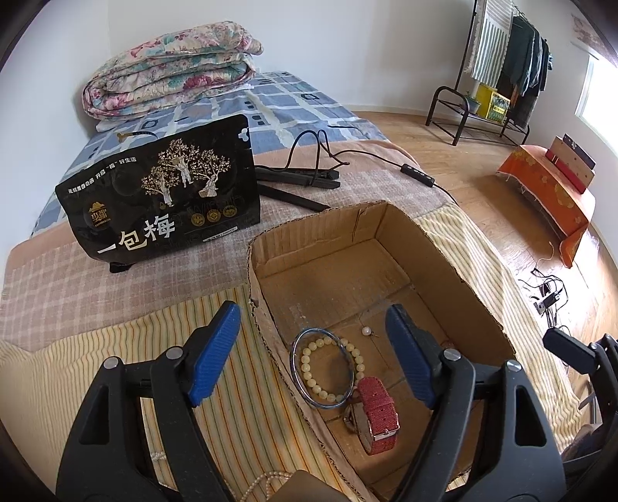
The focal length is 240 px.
**Question:** If I'm looking through this camera, how far away is the beads seen at <328, 367>, in centimetres? No need to be exact.
**Answer:** I'd say 19 centimeters.

**Question:** Along the viewing direction, how far away is the spot at <430, 192>, in centimetres? No need to be exact.
**Answer:** The camera is 38 centimeters from the spot at <430, 192>.

**Question:** depth of the spot at <223, 411>
I need it in centimetres. No need to be exact.
**Answer:** Its depth is about 16 centimeters.

